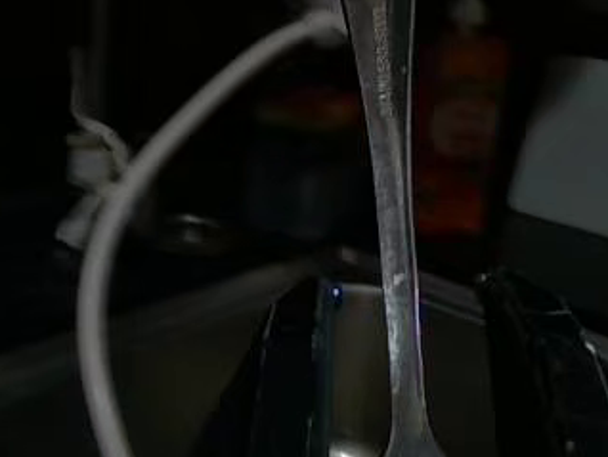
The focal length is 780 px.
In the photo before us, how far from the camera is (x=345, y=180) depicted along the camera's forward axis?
77.0cm

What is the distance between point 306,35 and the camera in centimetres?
51.0

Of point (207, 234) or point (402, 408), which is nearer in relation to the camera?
point (402, 408)

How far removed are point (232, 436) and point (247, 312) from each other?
596 millimetres

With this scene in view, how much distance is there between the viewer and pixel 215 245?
691 mm

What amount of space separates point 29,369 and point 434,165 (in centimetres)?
42.5

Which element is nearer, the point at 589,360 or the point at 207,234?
the point at 589,360

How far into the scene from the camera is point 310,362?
8.3cm

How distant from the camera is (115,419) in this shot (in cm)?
38.5

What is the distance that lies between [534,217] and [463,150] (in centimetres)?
18.6

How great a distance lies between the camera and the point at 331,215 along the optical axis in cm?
77.3

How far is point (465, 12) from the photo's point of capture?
0.73 metres

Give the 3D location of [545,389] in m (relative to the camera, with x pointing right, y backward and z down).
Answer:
(0.025, -0.079, 0.016)

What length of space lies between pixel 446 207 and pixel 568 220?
0.19m

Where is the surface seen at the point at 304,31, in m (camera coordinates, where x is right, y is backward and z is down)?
(0.000, -0.509, -0.131)

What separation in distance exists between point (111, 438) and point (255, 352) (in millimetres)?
317

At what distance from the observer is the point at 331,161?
29.16 inches

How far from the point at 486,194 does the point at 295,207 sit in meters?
0.20

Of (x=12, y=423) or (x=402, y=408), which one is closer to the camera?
(x=402, y=408)

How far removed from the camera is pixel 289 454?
0.07m

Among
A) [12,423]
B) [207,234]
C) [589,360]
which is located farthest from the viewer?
[207,234]

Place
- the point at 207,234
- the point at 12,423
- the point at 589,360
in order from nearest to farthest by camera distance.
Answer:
the point at 589,360, the point at 12,423, the point at 207,234

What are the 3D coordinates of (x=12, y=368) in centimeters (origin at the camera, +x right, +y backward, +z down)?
(-19.0, -51.7, 9.1)
